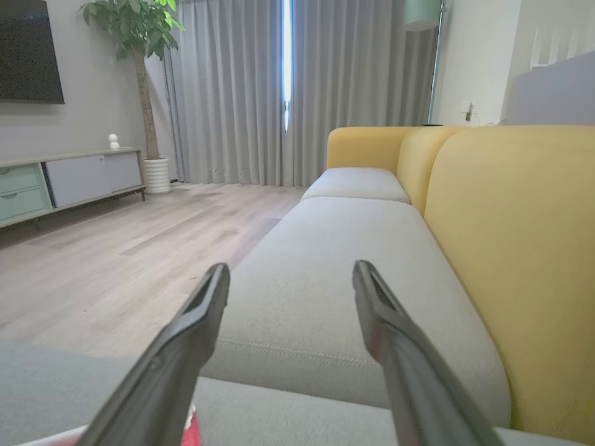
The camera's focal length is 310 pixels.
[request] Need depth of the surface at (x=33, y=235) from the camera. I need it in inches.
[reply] Looks like 78.5 in.
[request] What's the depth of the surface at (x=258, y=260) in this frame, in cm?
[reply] Roughly 77.0 cm.
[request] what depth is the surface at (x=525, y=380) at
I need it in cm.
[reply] Around 44.1 cm.
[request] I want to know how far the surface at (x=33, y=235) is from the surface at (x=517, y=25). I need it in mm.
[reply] I'd say 2943 mm.
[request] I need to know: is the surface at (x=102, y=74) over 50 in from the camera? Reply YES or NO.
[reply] YES.
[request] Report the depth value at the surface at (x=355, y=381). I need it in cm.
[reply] The camera is 45.2 cm from the surface at (x=355, y=381).
